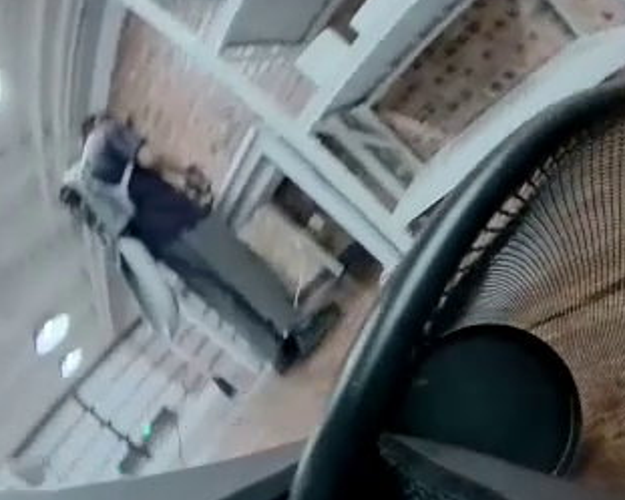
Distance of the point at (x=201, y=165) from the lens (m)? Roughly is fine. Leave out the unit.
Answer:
2.0
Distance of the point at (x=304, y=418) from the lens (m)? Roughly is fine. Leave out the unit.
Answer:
0.8
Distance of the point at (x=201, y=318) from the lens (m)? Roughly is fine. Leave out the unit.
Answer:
1.7
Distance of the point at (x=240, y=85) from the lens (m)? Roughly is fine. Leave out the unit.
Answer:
0.9
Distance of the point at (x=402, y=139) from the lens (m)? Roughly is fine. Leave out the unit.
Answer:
1.3
